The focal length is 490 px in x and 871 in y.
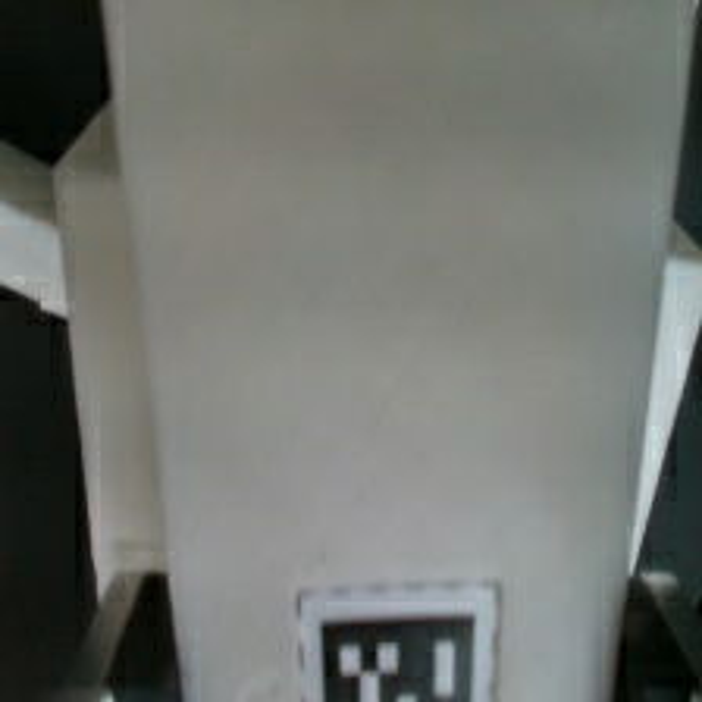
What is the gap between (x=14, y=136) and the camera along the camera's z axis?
0.21 meters

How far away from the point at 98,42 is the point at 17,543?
0.16m

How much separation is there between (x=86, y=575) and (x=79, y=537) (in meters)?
0.01

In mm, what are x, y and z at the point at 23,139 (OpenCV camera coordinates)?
(-142, -49, 212)

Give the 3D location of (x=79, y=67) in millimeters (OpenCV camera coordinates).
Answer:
(-115, -65, 206)

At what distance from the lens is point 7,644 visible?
0.920ft

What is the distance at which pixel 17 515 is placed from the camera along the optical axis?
258mm

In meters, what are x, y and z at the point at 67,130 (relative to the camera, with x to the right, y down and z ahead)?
(-0.124, -0.052, 0.213)

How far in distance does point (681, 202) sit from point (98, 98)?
0.27m

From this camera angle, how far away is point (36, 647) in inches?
11.11

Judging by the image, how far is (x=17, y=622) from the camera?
0.908 ft

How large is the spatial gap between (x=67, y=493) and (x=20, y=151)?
102 mm

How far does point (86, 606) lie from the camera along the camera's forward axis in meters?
0.28

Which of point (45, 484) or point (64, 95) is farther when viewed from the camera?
point (45, 484)

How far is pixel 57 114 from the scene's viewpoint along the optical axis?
0.692 ft

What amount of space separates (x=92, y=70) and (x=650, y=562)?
32.8 centimetres

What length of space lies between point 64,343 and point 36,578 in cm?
8.7

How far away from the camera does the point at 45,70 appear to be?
0.674ft

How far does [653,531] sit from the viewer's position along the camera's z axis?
289 millimetres
